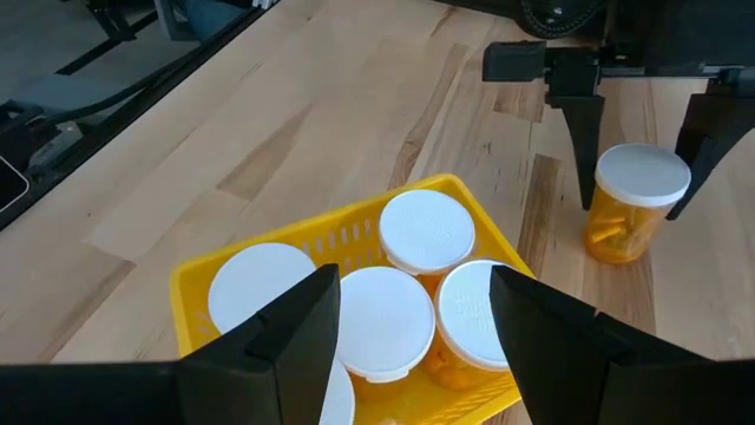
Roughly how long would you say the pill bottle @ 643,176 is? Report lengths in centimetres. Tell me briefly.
At its longest, the pill bottle @ 643,176 measures roughly 7.3 centimetres.
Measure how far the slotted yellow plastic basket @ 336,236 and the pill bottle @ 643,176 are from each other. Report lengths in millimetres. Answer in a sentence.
Between the slotted yellow plastic basket @ 336,236 and the pill bottle @ 643,176, the distance is 172 millimetres.
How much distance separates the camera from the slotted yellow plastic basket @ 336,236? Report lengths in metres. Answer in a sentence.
Seen from the camera, the slotted yellow plastic basket @ 336,236 lies at a depth of 0.200 metres.
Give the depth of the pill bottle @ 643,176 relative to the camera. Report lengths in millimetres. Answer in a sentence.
The distance between the lens and the pill bottle @ 643,176 is 211 millimetres.
